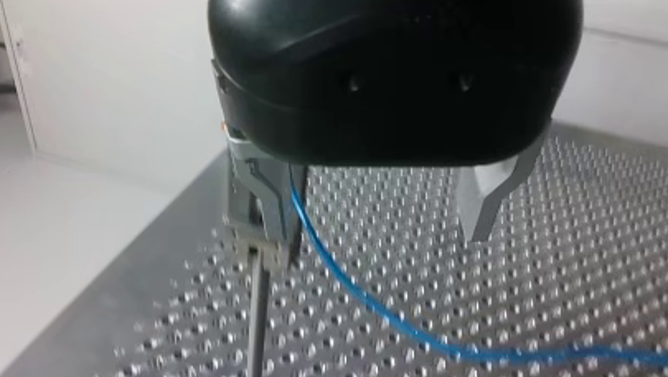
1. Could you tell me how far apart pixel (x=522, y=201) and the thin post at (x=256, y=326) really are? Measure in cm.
33.6 centimeters
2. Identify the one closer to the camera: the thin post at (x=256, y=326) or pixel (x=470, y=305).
the thin post at (x=256, y=326)
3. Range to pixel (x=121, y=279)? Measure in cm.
34.1 centimeters
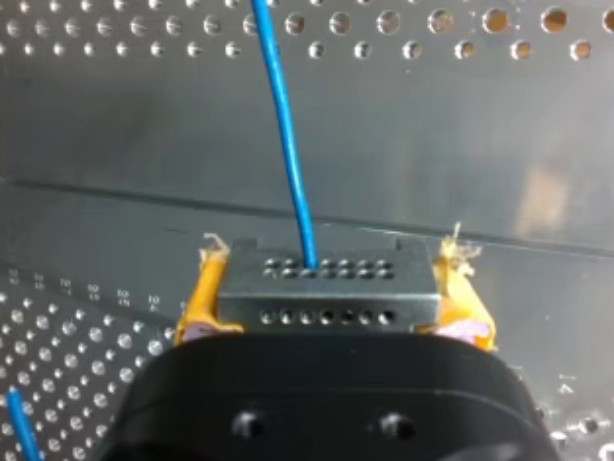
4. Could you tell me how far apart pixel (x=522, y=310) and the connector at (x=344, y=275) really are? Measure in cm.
13.7 centimeters
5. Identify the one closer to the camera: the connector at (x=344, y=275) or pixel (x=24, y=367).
the connector at (x=344, y=275)
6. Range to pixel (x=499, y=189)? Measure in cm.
22.3 centimeters
